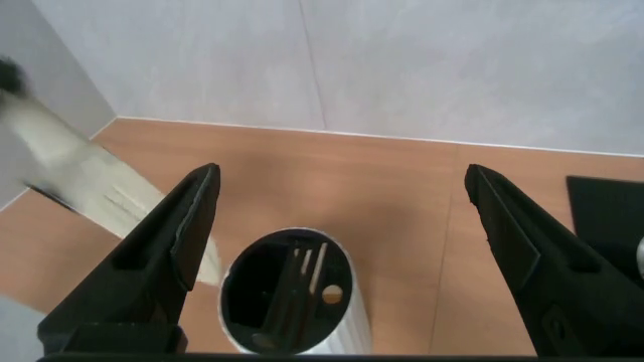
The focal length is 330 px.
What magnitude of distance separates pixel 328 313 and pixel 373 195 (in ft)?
1.316

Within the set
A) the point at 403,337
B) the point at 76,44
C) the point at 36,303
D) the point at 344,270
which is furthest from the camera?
the point at 76,44

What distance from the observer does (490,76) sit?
0.599 meters

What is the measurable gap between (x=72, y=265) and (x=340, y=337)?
2.345ft

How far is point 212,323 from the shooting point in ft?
1.810

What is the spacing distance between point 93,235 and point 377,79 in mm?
763

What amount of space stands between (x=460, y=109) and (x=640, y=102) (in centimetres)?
27.9

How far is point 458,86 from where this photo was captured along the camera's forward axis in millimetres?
637

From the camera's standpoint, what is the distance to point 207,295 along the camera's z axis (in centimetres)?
59.3

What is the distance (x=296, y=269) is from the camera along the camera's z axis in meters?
0.347

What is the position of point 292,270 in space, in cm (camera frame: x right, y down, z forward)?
(-2.9, 9.6, 34.7)

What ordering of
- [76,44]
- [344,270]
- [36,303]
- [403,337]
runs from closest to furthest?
[344,270]
[403,337]
[36,303]
[76,44]

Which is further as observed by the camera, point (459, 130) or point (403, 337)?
point (459, 130)

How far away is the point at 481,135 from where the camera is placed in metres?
0.700

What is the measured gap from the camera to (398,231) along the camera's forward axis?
0.623 metres

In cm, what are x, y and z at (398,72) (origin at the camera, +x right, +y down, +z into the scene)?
(15.9, -21.7, 66.0)

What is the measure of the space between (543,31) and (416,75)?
21.5 cm

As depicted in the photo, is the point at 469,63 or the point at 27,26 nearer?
the point at 469,63

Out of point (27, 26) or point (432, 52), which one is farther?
point (27, 26)

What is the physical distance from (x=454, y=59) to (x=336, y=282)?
1.579 ft

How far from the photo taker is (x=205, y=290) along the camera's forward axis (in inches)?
23.63

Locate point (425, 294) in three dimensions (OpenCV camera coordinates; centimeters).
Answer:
(17.1, 18.5, 53.2)

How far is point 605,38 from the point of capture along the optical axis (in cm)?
49.4
